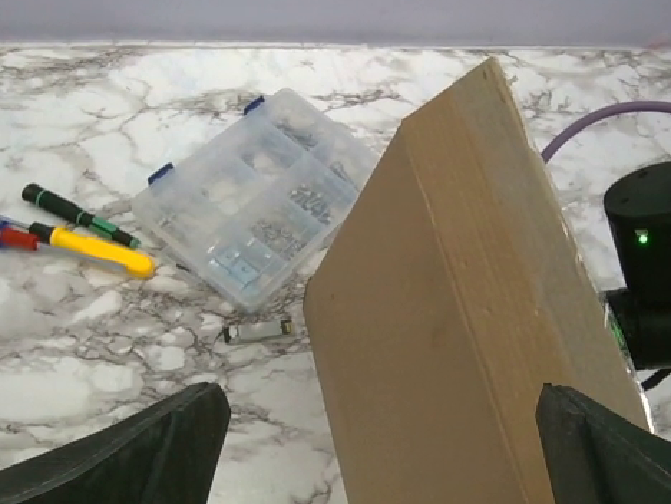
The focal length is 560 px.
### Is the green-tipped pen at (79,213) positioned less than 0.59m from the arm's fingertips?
Yes

